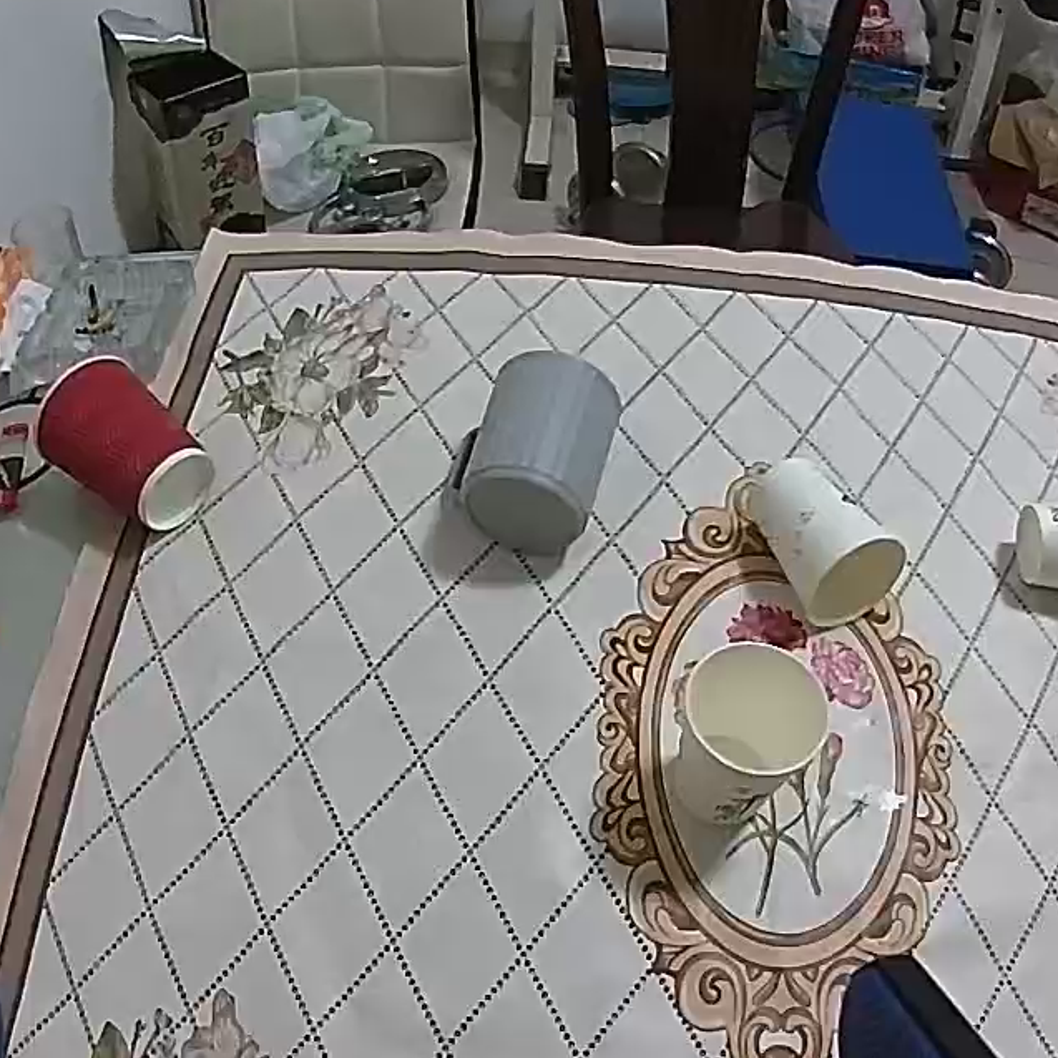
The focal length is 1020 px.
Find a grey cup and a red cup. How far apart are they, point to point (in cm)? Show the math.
Grey cup: pixel (532, 462), depth: about 57.5 cm
Red cup: pixel (107, 424), depth: about 62.5 cm
Offset in the image plane: about 26.9 cm
Depth offset = 62.5 - 57.5 = 5.0 cm
Straight-line distance = sqrt(offset in the image plane^2 + depth offset^2) = sqrt(26.9^2 + 5.0^2) = 27.4 cm
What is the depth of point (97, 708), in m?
0.602
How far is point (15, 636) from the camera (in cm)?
63.9
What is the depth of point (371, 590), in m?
0.631
